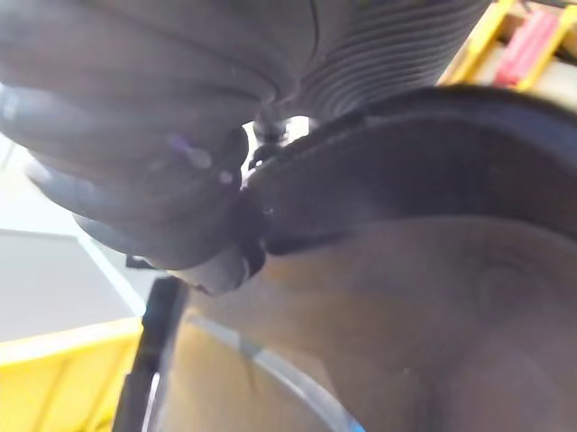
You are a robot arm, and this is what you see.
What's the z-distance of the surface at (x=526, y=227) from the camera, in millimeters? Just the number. 97
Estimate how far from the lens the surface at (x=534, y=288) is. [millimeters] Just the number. 94
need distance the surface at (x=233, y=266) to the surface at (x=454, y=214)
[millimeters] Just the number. 88
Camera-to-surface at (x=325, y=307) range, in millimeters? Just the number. 118
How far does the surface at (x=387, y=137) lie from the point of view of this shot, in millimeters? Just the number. 68
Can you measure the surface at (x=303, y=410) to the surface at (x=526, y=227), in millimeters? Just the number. 99
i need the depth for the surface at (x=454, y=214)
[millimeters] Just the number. 107
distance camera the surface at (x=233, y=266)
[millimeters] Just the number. 79
